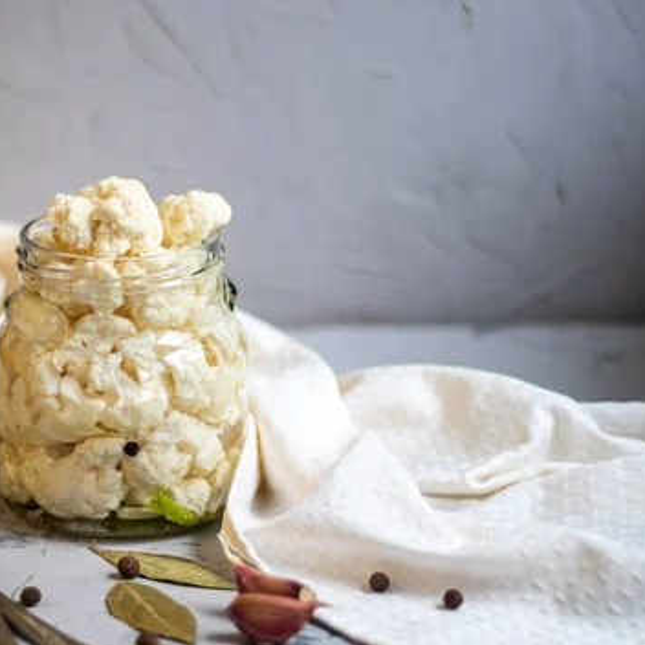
**does the fork handle at (32,623) sit further than 0.9 metres away from the lens
A) No
B) Yes**
A

**What is the depth value of the cauliflower floret at (107,220)?
A) 0.485 metres
B) 0.719 metres**
B

**Between the cauliflower floret at (107,220) and the bay leaf at (169,568), what's the distance?
A) 0.117 metres
B) 0.457 metres
C) 0.903 metres
D) 0.231 metres**
A

**What depth does the camera see the pickled cauliflower at (121,361) at?
A) 0.431 metres
B) 0.257 metres
C) 1.212 metres
D) 0.723 metres**
D

**Guess how far the point at (99,464) is from the lens.
A) 0.725 metres
B) 0.158 metres
C) 0.339 metres
D) 1.555 metres**
A

